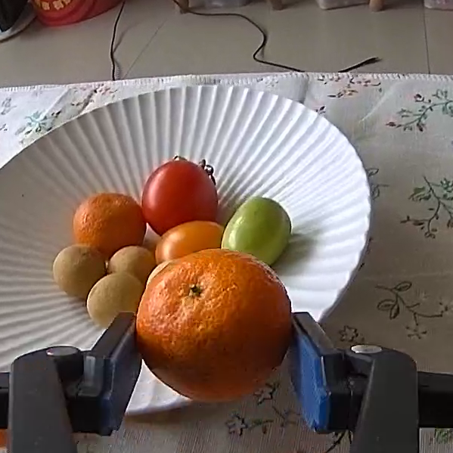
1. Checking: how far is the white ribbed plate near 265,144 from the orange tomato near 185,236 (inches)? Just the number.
3.0
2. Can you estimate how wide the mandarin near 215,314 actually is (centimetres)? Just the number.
3.6
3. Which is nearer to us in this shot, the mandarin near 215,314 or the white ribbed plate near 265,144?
mandarin
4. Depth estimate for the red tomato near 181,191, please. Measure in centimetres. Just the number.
27.2
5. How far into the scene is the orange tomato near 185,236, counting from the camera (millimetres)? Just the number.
254
